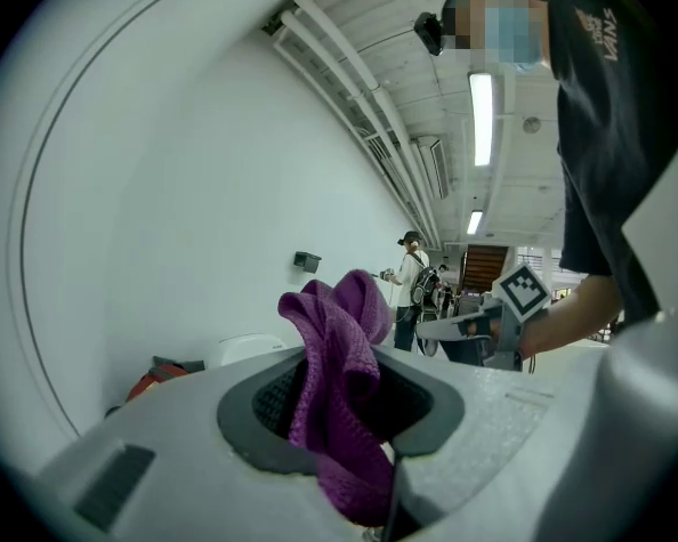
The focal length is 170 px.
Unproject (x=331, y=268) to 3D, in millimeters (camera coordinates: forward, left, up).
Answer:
(1621, 70, 21)

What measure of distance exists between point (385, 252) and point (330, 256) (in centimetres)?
129.4

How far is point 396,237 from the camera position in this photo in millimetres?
2928

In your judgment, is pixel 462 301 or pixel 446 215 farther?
pixel 462 301

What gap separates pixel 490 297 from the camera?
0.713ft

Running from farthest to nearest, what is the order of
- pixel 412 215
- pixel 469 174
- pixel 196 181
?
1. pixel 412 215
2. pixel 469 174
3. pixel 196 181

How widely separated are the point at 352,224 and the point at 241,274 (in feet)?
4.065

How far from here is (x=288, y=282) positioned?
4.064 ft

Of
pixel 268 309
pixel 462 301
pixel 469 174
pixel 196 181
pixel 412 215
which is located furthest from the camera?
pixel 462 301

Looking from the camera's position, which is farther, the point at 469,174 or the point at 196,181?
the point at 469,174

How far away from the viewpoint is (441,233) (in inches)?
166.87

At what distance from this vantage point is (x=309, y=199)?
130.2 centimetres

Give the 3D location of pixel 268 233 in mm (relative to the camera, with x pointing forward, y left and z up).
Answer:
(1060, 457, 243)

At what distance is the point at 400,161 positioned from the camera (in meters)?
1.907

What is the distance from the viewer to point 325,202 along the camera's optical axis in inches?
57.22

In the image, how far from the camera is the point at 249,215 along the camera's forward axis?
0.936 metres

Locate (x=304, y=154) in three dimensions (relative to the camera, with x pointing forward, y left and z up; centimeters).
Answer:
(118.2, 27.8, 91.7)

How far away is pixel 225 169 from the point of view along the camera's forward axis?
0.766 meters

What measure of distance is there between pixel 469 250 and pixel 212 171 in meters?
5.707

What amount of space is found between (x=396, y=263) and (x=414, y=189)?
1.312m

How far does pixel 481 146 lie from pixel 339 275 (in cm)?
216.6

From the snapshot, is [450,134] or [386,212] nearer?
[450,134]

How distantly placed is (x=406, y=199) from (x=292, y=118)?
8.177 feet
